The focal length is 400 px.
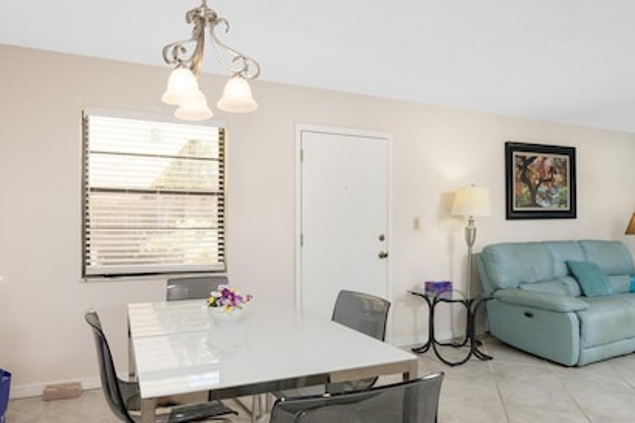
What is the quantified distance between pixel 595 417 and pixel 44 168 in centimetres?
399

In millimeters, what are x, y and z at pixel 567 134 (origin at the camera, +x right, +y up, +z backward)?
(2978, 929, -5257)

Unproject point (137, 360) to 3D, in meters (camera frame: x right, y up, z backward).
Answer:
(-0.61, -0.50, -1.28)

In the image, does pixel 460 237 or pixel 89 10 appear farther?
pixel 460 237

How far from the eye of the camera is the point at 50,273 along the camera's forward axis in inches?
104

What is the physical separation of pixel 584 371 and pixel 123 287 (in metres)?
3.75

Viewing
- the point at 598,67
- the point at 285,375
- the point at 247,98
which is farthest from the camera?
the point at 598,67

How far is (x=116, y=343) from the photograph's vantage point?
2843mm

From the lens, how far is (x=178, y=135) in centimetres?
310

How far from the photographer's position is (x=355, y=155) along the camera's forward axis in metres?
3.87

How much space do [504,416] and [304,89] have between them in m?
2.89

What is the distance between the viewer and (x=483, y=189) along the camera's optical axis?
4.06 meters

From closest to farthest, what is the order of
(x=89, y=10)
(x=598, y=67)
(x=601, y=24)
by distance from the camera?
(x=89, y=10) < (x=601, y=24) < (x=598, y=67)

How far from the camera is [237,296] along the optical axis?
1.92 m

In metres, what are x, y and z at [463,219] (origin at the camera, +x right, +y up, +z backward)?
(1.53, -0.09, -4.50)

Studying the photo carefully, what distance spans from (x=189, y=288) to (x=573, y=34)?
3.02 m

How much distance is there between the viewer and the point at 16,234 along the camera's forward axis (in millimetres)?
2570

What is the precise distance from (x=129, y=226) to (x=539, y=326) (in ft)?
11.7

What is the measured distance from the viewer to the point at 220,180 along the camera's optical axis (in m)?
3.24

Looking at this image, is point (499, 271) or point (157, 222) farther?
point (499, 271)

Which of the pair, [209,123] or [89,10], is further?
[209,123]

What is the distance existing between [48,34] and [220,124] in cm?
130

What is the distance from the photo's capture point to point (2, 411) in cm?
199
